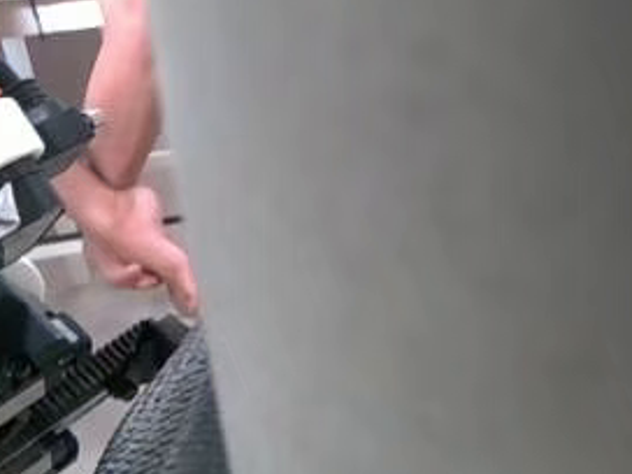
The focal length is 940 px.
**Question:** Camera-to-spot at (152, 435) range, in centimeters? Answer in JSON.
**Answer:** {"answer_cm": 7.4}

**Question:** how far away is the spot at (228, 154) from the camera in this shot
Measure in centimeters. Answer in JSON.
**Answer:** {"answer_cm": 5.4}

**Question:** Estimate the camera's range to the spot at (17, 345). Measure in centimeters. Answer in JSON.
**Answer:** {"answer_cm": 22.9}

**Question:** So how far away from us is the spot at (31, 214) in this picture, in centimeters? Answer in JSON.
**Answer:** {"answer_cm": 20.3}

**Question:** What's the 3D distance the spot at (131, 449) to the spot at (31, 214), in centimeters? Answer in JSON.
**Answer:** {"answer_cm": 13.9}

